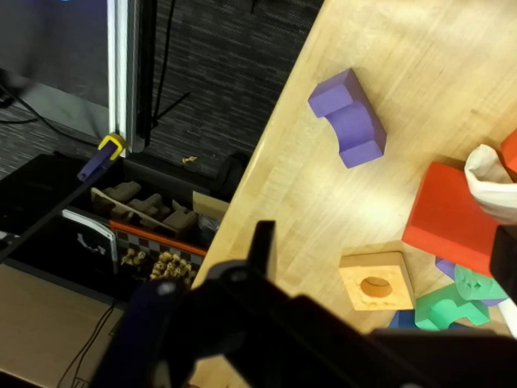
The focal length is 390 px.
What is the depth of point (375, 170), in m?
0.41
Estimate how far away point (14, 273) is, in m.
1.18
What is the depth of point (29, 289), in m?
1.16
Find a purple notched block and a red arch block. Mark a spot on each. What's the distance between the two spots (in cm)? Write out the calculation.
Purple notched block: pixel (337, 101), depth ~ 33.4 cm
Red arch block: pixel (450, 228), depth ~ 34.2 cm
Gap across the image ~ 14.6 cm
Depth gap = 34.2 - 33.4 = 0.8 cm
Total distance = sqrt(gap across the image**2 + depth gap**2) = sqrt(14.6**2 + 0.8**2) = 14.6 cm
